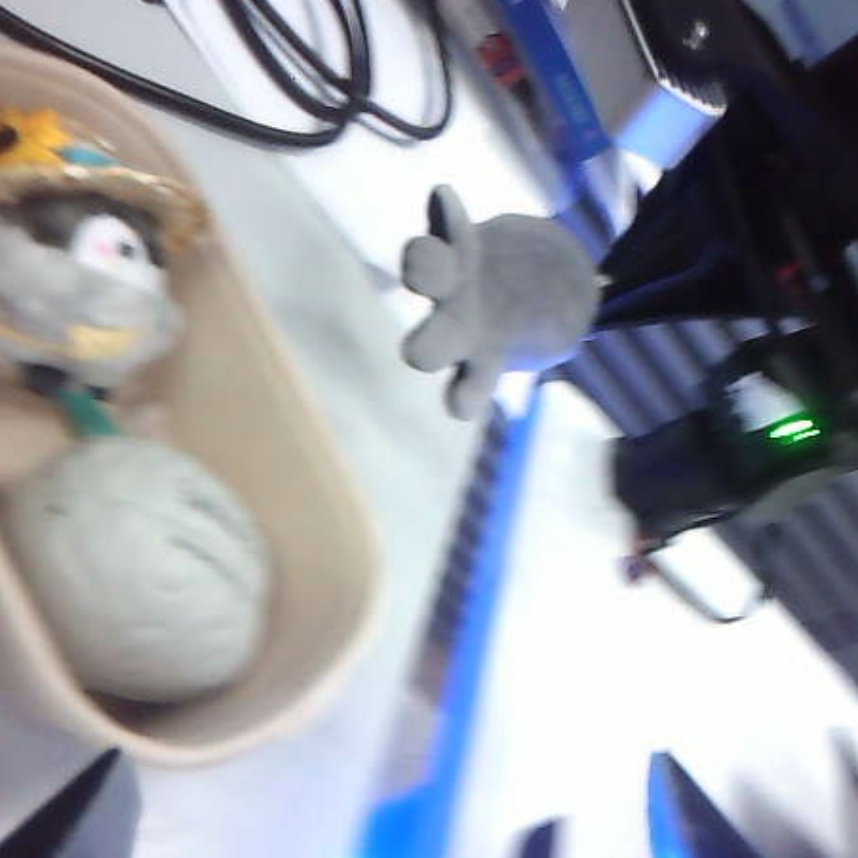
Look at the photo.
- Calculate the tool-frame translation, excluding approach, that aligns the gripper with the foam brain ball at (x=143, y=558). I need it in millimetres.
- The in-plane displacement from the gripper axis to the foam brain ball at (x=143, y=558) amounts to 66 millimetres left and 43 millimetres down.
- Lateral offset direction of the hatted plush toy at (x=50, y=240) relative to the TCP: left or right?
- The hatted plush toy at (x=50, y=240) lies to the gripper's left.
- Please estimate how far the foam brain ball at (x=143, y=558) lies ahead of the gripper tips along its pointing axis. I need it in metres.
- Only counting the approach direction, the foam brain ball at (x=143, y=558) is forward of the fingertip plane by 0.091 metres.
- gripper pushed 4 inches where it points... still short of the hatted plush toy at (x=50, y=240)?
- yes
